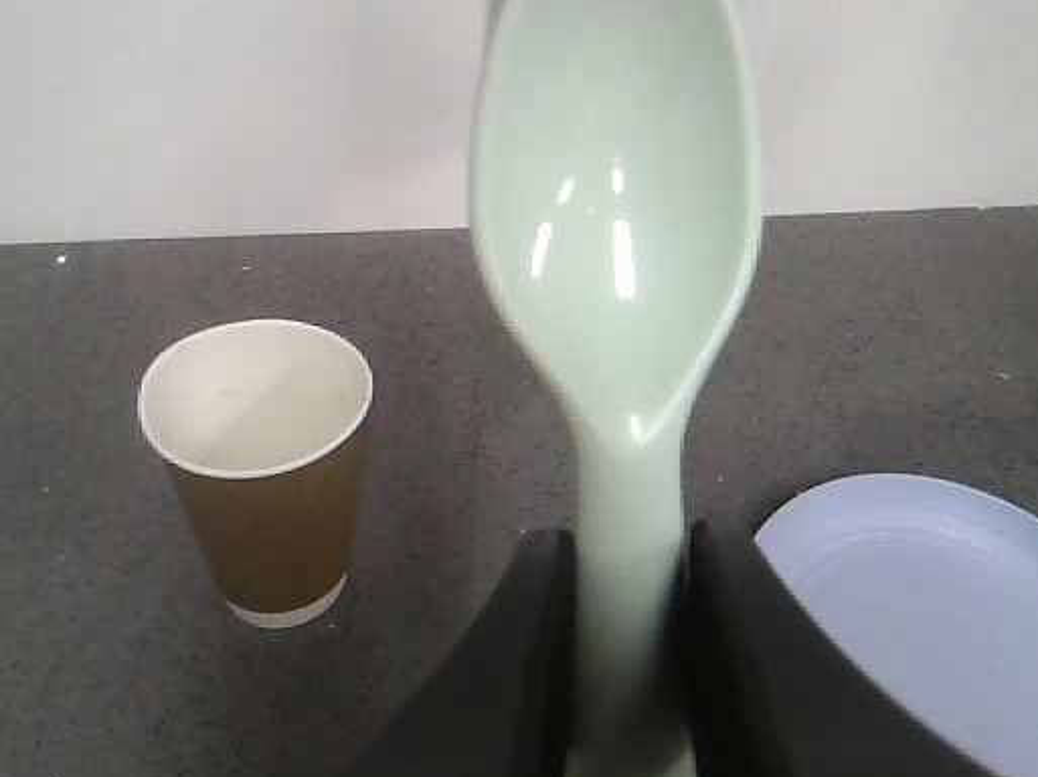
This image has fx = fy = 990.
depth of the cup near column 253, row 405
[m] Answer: 0.463 m
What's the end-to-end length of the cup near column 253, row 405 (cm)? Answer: 13.3 cm
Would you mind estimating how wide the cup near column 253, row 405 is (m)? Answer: 0.077 m
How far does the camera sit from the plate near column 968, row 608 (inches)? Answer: 20.7 in
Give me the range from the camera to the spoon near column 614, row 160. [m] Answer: 0.127 m
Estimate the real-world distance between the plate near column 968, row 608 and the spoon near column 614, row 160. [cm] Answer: 46.7 cm
